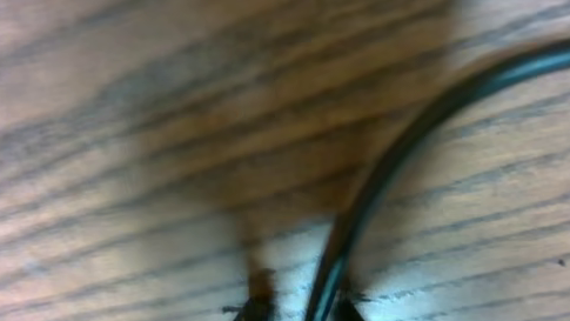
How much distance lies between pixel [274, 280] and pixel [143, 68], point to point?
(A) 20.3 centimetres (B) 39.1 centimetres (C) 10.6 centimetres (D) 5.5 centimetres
D
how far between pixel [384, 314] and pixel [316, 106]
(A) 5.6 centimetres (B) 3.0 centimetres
A
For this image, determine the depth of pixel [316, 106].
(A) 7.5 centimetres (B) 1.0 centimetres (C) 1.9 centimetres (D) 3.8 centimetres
A
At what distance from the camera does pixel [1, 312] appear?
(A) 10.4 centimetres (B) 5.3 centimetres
A
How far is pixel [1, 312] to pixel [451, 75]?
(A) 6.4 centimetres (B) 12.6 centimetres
B
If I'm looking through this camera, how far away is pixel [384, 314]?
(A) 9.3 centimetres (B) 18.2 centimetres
A
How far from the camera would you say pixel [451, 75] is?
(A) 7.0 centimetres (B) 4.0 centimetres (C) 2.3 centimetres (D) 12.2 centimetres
A
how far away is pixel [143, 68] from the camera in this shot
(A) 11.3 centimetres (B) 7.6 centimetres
B
